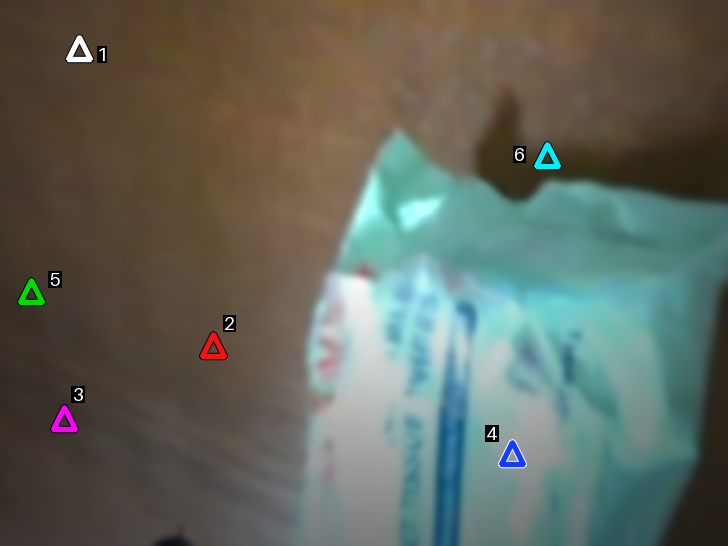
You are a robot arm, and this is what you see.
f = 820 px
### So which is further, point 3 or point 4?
Point 3

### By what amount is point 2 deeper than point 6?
6.9cm

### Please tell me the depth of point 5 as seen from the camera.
28.2cm

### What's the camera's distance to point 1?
25.2cm

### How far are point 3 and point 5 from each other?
4.2cm

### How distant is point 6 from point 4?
6.2cm

